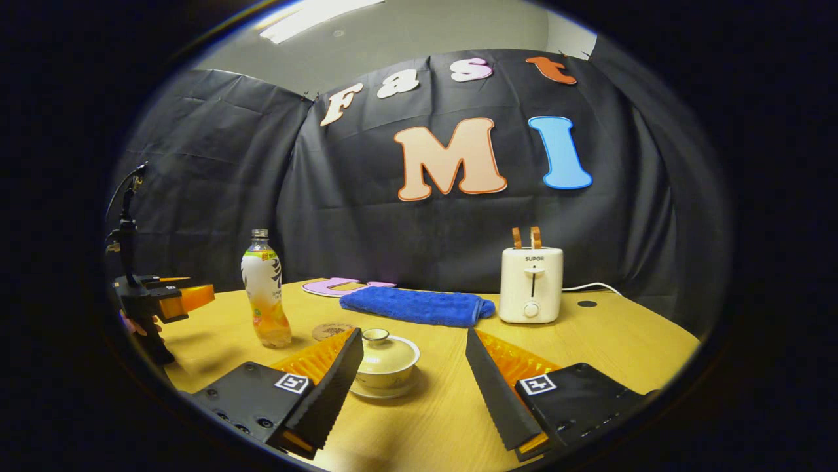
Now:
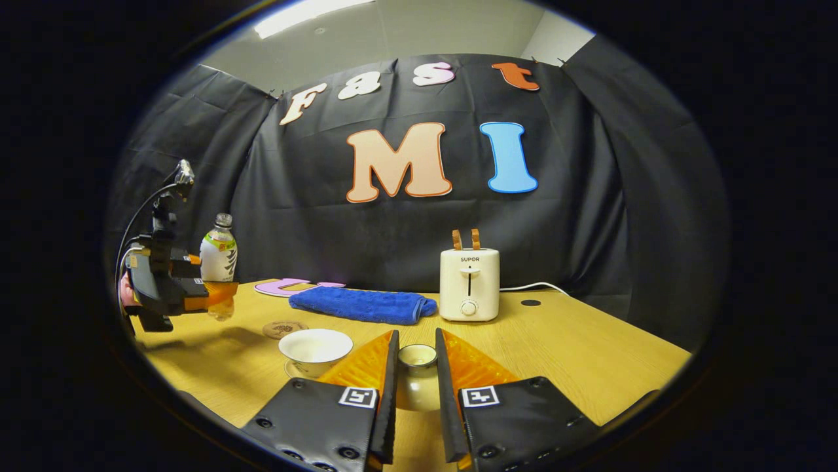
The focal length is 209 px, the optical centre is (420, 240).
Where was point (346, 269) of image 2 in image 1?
[398, 269]
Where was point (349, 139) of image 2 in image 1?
[397, 137]
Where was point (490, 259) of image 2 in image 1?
[554, 258]
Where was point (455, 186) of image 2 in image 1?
[510, 182]
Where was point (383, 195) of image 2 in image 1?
[437, 192]
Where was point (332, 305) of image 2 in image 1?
[386, 307]
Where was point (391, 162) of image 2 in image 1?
[443, 159]
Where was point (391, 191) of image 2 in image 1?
[445, 189]
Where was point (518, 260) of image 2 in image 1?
[574, 259]
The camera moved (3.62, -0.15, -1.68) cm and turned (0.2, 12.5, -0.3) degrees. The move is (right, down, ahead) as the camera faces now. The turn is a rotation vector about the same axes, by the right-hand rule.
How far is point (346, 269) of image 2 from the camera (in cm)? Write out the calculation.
Same point in image 1: (398, 269)
Lens distortion: small
Corrected for the turn = (398, 269) rotated by (-0.2, -12.5, 0.3) degrees = (350, 271)
Shift in x = 350 - 346 = 4 px, too small to triangulate
Depth ≈ 82.8 cm
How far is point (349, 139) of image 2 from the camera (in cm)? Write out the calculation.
Same point in image 1: (397, 137)
Lens distortion: too large to triangulate
Depth ≈ 77.2 cm
